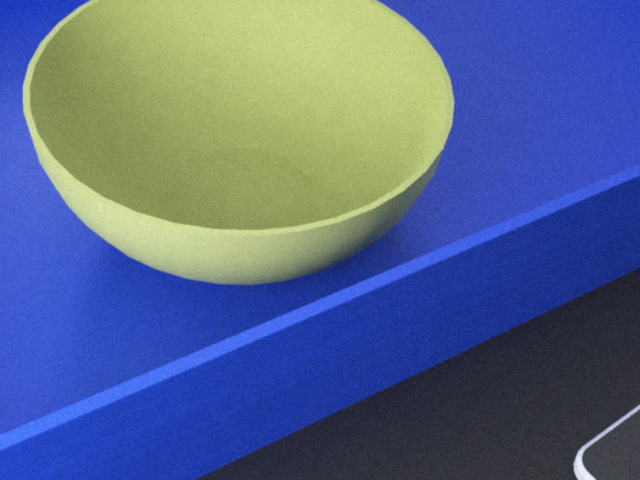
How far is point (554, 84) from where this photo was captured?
658mm

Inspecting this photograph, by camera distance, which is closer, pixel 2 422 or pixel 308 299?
pixel 2 422

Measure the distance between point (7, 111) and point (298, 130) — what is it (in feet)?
0.53

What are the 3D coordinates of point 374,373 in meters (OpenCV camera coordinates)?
(0.024, 0.058, 0.482)

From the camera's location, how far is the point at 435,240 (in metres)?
0.56

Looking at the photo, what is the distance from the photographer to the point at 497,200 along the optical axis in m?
0.58

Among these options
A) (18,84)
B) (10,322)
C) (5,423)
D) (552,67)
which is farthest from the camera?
(552,67)

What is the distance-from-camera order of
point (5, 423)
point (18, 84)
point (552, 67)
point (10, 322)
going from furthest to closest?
point (552, 67), point (18, 84), point (10, 322), point (5, 423)

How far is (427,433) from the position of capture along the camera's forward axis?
0.48 metres

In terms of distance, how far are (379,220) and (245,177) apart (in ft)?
0.41

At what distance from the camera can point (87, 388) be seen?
0.48 m

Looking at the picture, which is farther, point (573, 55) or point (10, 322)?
point (573, 55)

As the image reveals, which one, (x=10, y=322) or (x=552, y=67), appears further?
(x=552, y=67)

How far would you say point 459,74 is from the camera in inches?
25.92

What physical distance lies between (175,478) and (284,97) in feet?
0.77

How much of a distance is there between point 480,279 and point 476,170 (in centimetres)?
13.3

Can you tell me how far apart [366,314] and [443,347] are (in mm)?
69

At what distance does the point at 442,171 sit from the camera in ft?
1.96

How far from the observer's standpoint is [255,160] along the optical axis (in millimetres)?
588

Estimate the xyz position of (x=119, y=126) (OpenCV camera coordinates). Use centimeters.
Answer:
(-10.4, -5.9, 57.3)

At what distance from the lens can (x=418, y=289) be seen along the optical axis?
0.46 metres

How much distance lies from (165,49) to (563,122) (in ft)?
0.75

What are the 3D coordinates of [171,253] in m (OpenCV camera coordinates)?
(-0.062, 0.006, 0.460)
